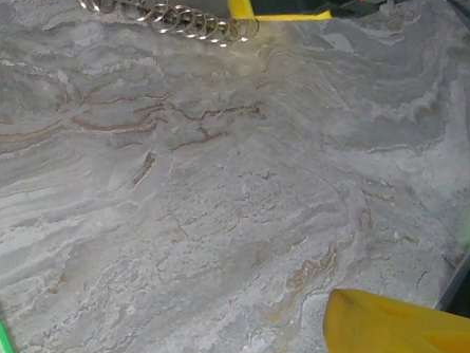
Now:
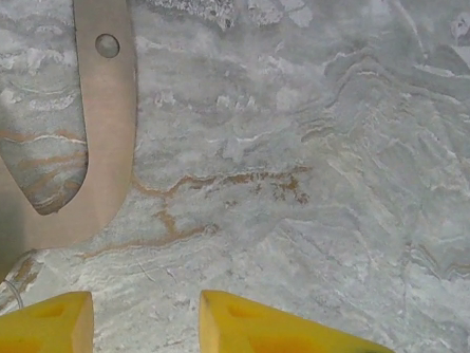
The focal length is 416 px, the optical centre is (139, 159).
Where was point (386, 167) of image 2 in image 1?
[300, 98]
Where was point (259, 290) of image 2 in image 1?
[254, 160]
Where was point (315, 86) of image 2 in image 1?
[255, 62]
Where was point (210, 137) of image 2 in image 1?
[213, 92]
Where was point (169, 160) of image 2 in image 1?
[197, 103]
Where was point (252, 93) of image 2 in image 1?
[227, 69]
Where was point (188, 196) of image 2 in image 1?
[210, 119]
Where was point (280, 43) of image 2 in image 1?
[233, 44]
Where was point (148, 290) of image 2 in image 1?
[204, 163]
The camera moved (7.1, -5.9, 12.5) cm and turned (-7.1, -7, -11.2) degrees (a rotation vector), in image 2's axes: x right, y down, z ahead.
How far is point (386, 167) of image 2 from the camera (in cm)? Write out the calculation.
Match in image 1: (300, 98)
Lens distortion: small
Corrected for the turn = (300, 98) rotated by (7.1, 7, 11.2) degrees = (381, 80)
Parallax in y = 80 - 167 = -87 px
Pixels from centre = 80 - 159 = -79 px
Depth = (focal length · move down - pixels from centre · move ahead) / parallax = (416 · (-5.9) - (-79) · 12.5) / (-87) = (-2454.4 - (-987.5)) / (-87) = -1466.9 / (-87) = 16.9 cm
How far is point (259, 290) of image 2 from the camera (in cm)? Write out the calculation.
Match in image 1: (254, 160)
Lens distortion: small
Corrected for the turn = (254, 160) rotated by (7.1, 7, 11.2) degrees = (314, 136)
Parallax in y = 136 - 290 = -154 px
Pixels from centre = 136 - 159 = -23 px
Depth = (focal length · move down - pixels from centre · move ahead) / parallax = (416 · (-5.9) - (-23) · 12.5) / (-154) = (-2454.4 - (-287.5)) / (-154) = -2166.9 / (-154) = 14.1 cm
